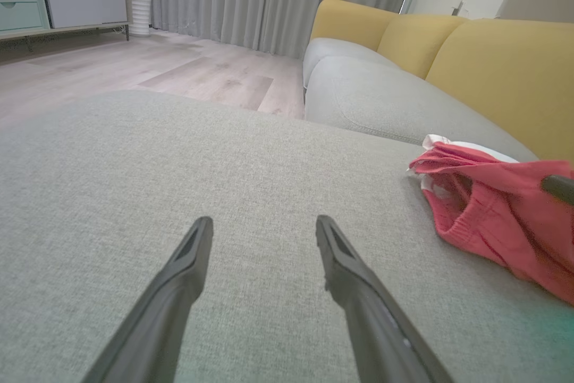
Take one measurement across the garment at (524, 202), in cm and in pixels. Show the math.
Actual span ≈ 7.9 cm
Endpoints: (495, 262), (546, 160)
Span in pixels = √((546 − 495)² + (262 − 160)²) = 114 px
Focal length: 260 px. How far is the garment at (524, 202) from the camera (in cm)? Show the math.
Distance = focal length × actual span ÷ span in pixels = 260 × 7.9 ÷ 114 = 18.0 cm
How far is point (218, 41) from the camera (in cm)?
327.7
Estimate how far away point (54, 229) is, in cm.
16.7
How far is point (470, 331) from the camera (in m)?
0.157
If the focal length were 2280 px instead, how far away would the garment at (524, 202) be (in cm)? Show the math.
Distance = focal length × actual span ÷ span in pixels = 2280 × 7.9 ÷ 114 = 158.0 cm
